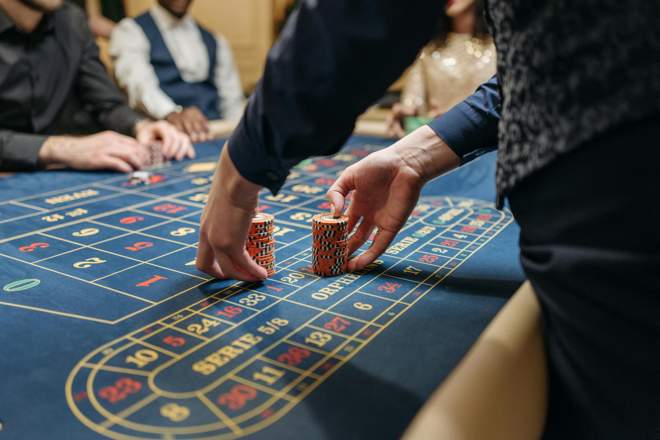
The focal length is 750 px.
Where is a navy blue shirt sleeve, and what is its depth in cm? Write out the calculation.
Position in the image: (472, 123)
Edges: (453, 151), (496, 76)
Size in pixels = sqrt((496 - 453)**2 + (151 - 76)**2) = 86 px
Actual size ~ 10.0 cm
Distance = focal length * actual size / size in pixels = 750 * 10.0 / 86 = 87.2 cm
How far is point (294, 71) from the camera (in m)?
0.59
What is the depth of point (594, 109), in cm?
56.9
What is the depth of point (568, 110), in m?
0.58
